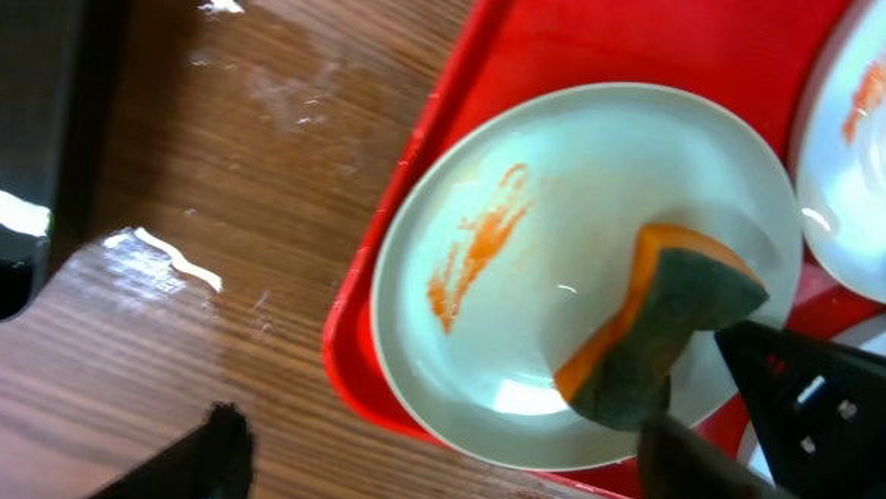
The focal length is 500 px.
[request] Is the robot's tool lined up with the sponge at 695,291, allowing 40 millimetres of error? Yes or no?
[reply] No.
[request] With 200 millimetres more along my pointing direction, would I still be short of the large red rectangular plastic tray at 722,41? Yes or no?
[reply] No.
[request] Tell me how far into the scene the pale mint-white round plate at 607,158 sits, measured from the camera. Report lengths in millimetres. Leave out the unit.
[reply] 203
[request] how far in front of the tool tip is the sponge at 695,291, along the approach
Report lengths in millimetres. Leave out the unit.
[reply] 99
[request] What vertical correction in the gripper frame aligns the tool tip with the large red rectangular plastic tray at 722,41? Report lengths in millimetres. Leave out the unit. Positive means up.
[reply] 65
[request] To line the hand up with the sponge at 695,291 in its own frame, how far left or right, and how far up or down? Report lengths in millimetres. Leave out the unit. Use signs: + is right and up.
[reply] [100, -24]
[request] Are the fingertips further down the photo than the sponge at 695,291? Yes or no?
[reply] Yes.
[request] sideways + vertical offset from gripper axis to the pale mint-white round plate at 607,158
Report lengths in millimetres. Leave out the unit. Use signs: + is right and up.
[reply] [67, 21]
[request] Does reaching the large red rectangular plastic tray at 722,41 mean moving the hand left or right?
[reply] right
